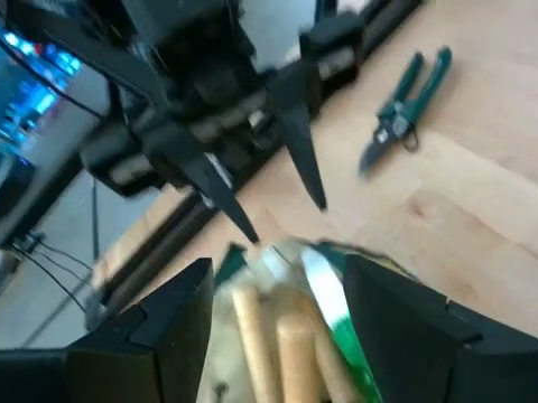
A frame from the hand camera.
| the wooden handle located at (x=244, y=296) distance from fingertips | 14.5 centimeters |
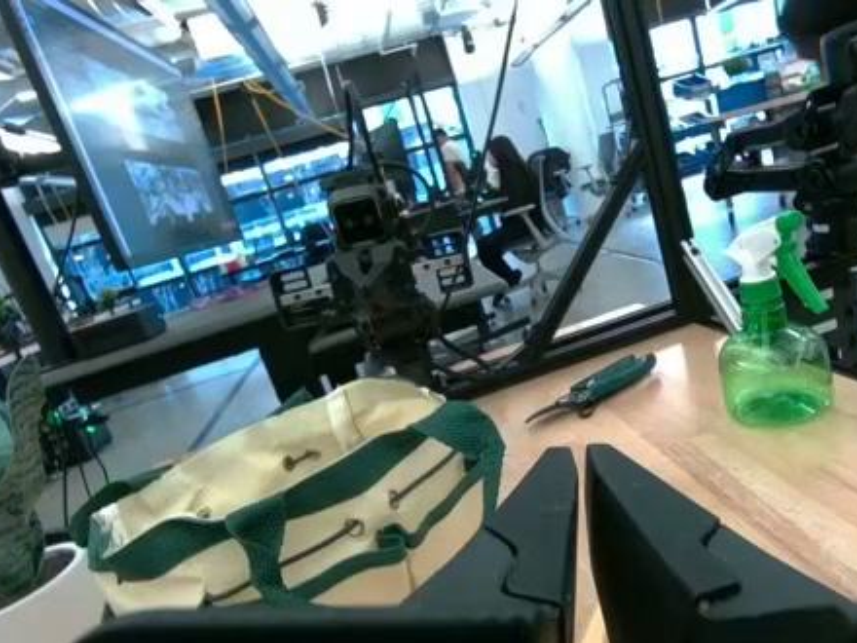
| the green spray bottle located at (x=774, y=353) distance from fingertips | 42.4 centimeters |
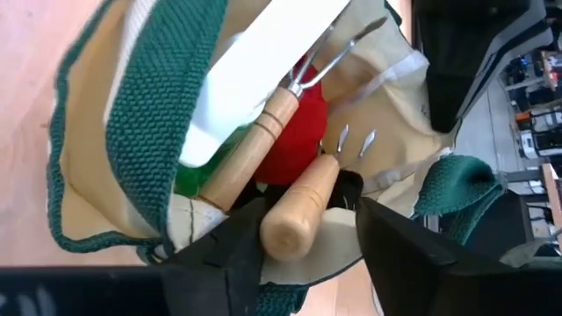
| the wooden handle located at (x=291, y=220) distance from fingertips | 2.2 centimeters |
